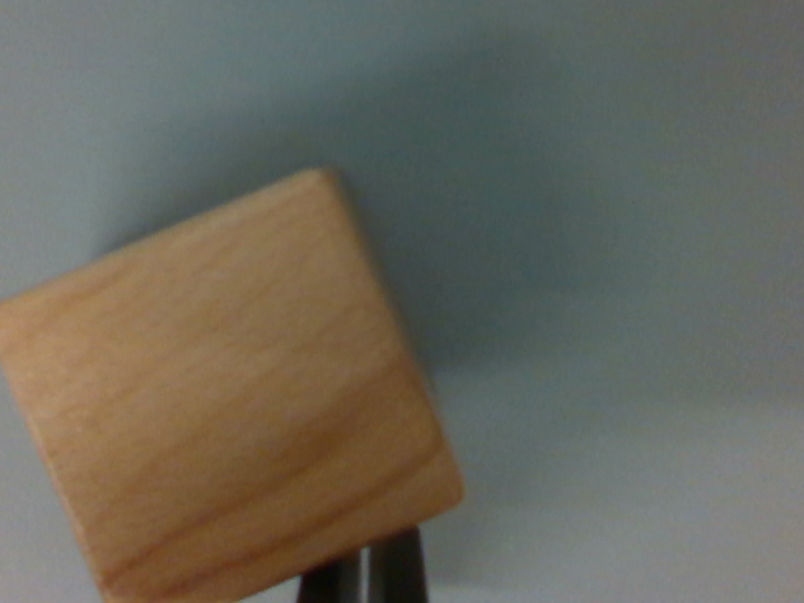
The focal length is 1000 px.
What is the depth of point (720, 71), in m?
0.159
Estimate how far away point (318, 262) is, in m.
0.115
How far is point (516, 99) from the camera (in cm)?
15.8
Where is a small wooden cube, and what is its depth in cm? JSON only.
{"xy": [216, 381], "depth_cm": 11.5}
